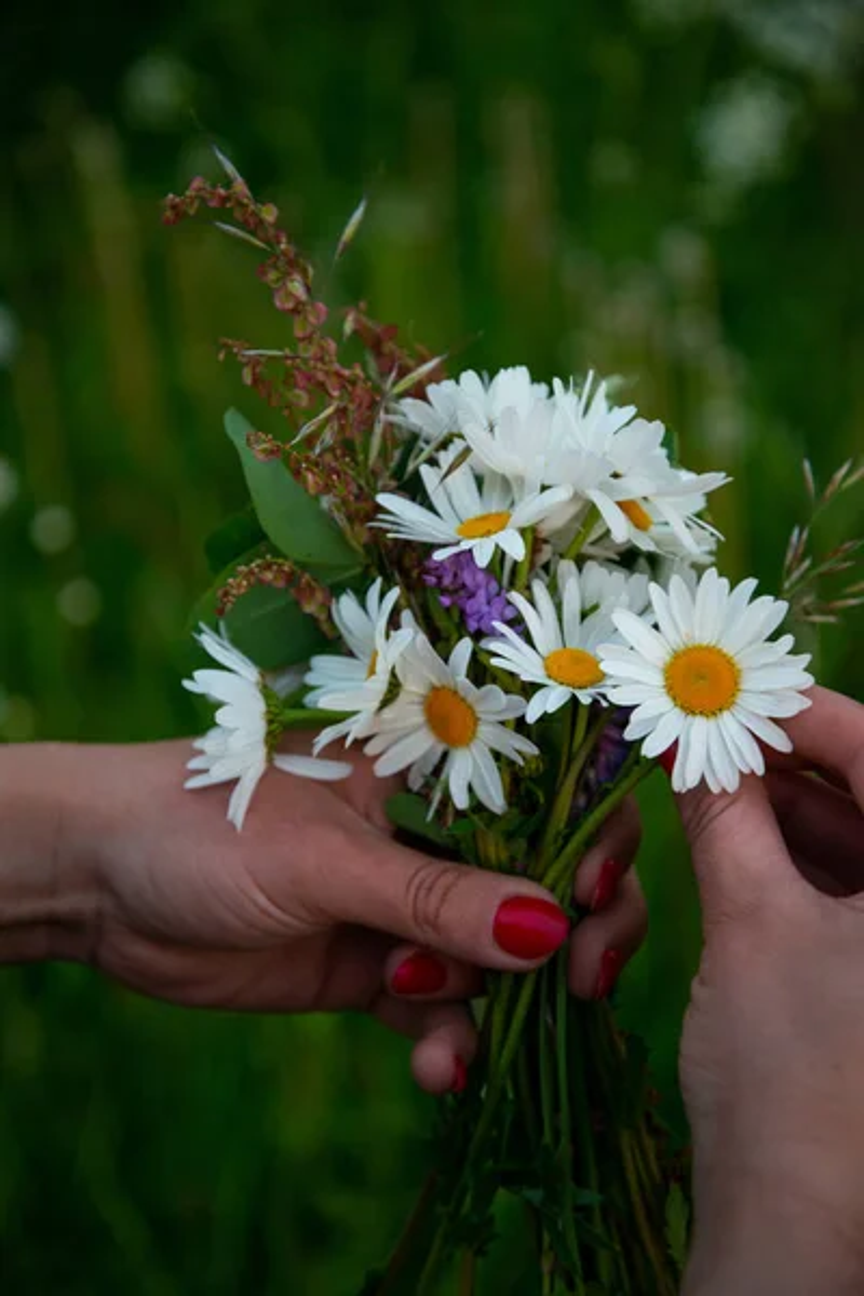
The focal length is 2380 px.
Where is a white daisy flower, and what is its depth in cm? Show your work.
Position in the image: (707, 679)
Opposite edges: (677, 577), (737, 785)
Size in pixels = √((737 - 677)² + (785 - 577)²) = 216 px
True size ≈ 5.5 cm
Distance from the camera = focal length × true size / size in pixels = 2380 × 5.5 / 216 = 60.6 cm
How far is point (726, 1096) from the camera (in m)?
0.61
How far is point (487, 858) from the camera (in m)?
0.68
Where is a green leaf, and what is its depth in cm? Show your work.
Position in the image: (292, 513)
Opposite edges: (225, 415), (342, 577)
Size in pixels = √((342 - 225)² + (577 - 415)²) = 200 px
True size ≈ 5.4 cm
Distance from the camera = focal length × true size / size in pixels = 2380 × 5.4 / 200 = 64.3 cm
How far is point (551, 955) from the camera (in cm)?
67.6
